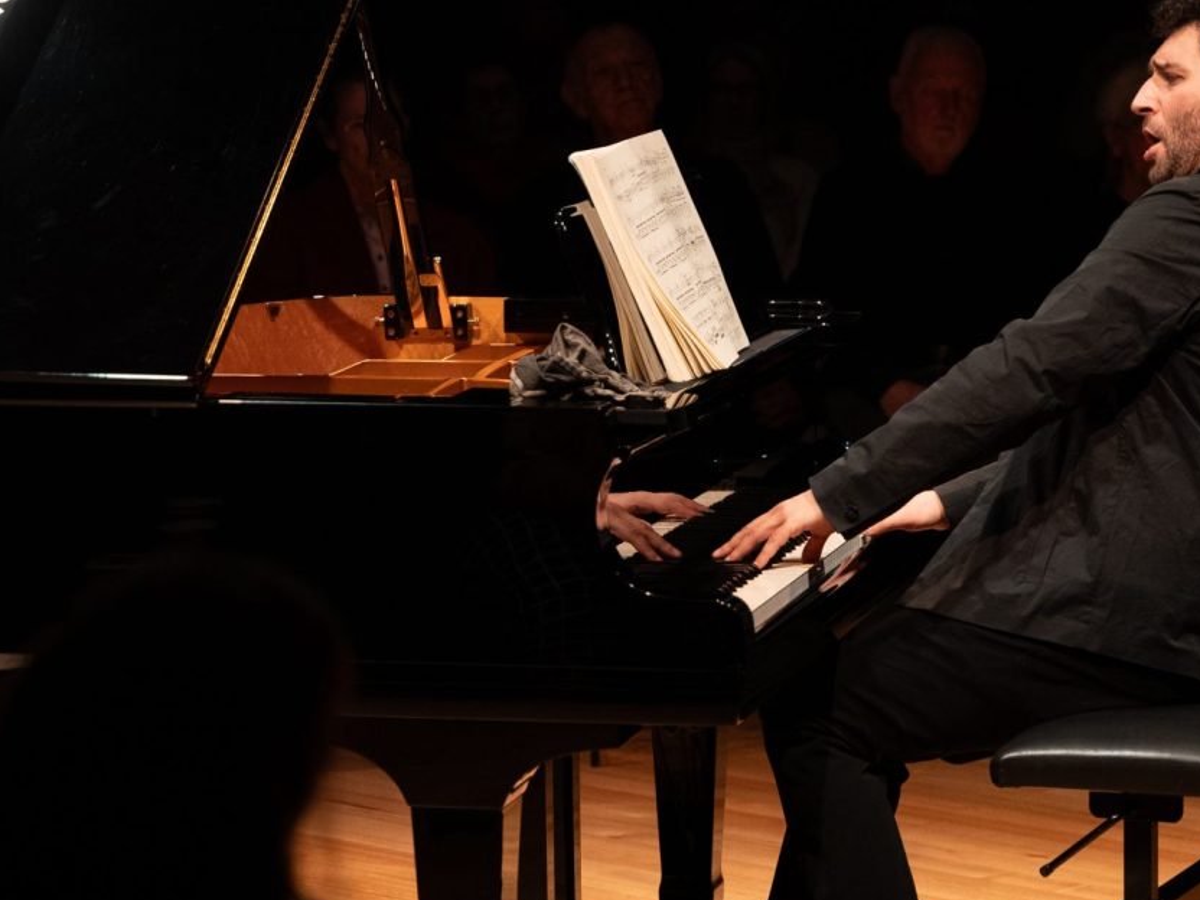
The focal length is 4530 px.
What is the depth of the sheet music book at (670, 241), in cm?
541.8
